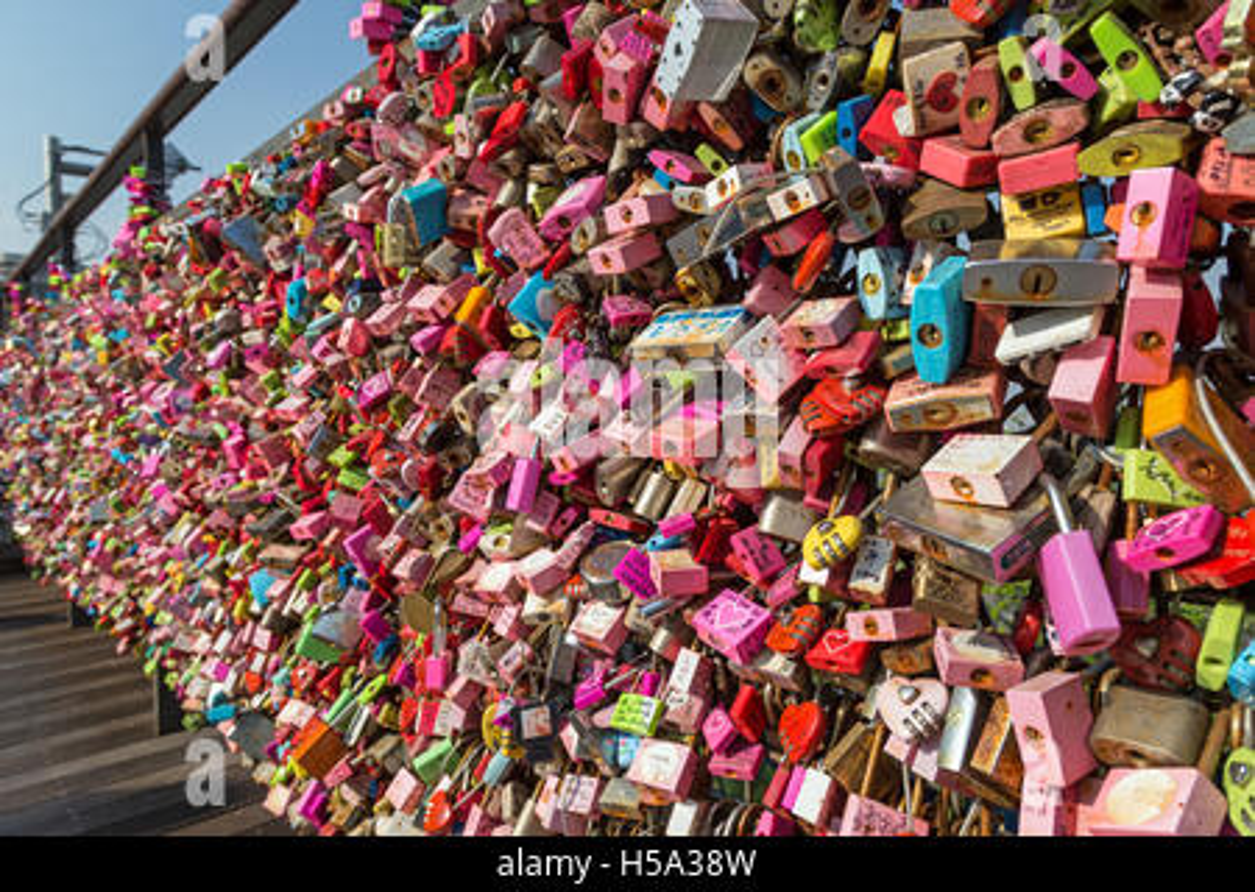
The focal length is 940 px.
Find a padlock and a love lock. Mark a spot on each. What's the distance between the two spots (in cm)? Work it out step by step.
Padlock: at (1052, 728), depth ≈ 37.7 cm
Love lock: at (1158, 653), depth ≈ 37.3 cm
Difference in the image plane ≈ 5.1 cm
Depth difference = 37.7 − 37.3 = 0.4 cm
Distance = √(difference in the image plane² + depth difference²) = √(5.1² + 0.4²) = 5.1 cm
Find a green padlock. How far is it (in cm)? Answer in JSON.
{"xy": [1220, 645], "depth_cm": 35.3}
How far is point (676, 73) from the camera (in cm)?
49.4
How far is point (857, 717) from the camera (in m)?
0.49
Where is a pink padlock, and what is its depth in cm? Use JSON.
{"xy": [1150, 327], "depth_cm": 36.0}
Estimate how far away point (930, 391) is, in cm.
42.1
